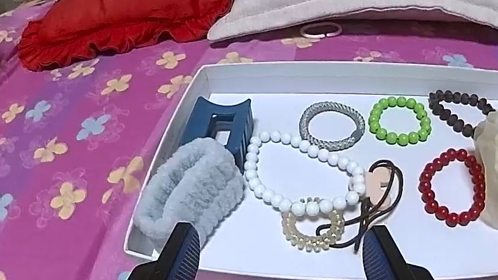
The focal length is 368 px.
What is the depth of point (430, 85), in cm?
33.5
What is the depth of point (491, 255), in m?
0.216
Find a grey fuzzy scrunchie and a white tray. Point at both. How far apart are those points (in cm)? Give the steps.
Grey fuzzy scrunchie: pixel (189, 194), depth ≈ 22.2 cm
White tray: pixel (224, 74), depth ≈ 35.3 cm
Difference across the image ≈ 10.0 cm
Depth difference = 35.3 - 22.2 = 13.1 cm
Total distance = √(difference across the image² + depth difference²) = √(10.0² + 13.1²) = 16.5 cm
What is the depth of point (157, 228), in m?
0.208
